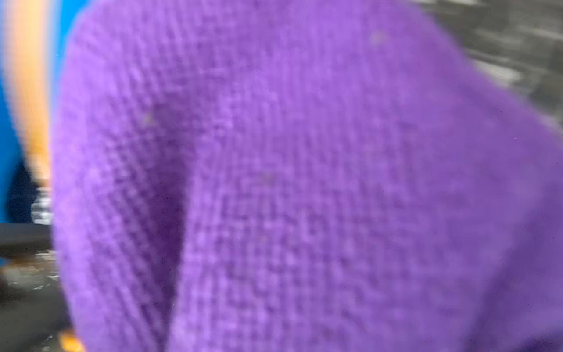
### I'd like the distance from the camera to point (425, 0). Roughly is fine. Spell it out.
one hundred twenty-six millimetres

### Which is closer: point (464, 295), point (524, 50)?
point (464, 295)

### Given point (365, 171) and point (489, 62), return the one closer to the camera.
point (365, 171)

